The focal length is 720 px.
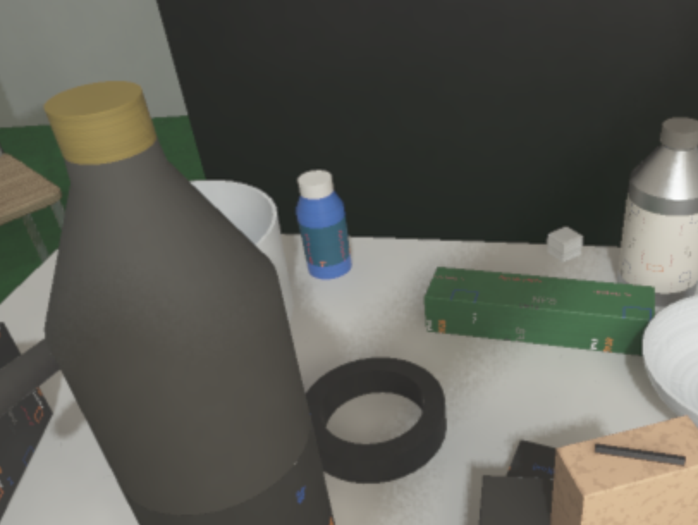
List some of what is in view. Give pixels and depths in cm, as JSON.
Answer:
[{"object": "cube", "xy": [564, 245], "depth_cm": 66.9}, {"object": "box", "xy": [633, 494], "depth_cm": 27.5}]

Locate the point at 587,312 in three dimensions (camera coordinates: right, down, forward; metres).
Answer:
(0.189, 0.039, 0.553)

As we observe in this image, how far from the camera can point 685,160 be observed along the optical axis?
21.66 inches

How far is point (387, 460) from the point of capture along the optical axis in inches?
18.67

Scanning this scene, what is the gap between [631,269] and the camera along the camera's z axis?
60.6cm

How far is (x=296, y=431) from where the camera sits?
30.6 centimetres

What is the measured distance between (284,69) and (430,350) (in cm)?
56.3

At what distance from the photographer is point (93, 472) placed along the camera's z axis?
53.3cm

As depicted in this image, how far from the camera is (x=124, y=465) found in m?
0.286

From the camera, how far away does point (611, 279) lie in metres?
0.648

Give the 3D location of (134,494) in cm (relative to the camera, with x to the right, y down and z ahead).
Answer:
(-8.7, 9.5, 29.8)

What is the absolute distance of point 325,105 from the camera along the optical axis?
40.87 inches
